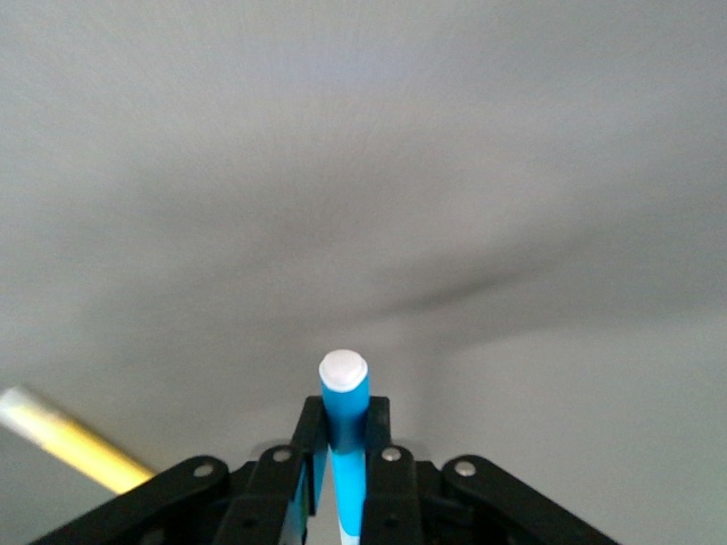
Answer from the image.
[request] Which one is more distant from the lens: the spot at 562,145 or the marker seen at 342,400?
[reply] spot at 562,145
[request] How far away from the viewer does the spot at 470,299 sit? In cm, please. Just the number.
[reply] 20.9
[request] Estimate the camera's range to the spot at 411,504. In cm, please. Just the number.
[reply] 9.1
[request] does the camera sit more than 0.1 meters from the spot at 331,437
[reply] yes
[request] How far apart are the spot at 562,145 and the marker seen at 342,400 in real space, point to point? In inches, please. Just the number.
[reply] 5.0
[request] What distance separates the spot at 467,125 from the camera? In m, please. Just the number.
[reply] 0.168
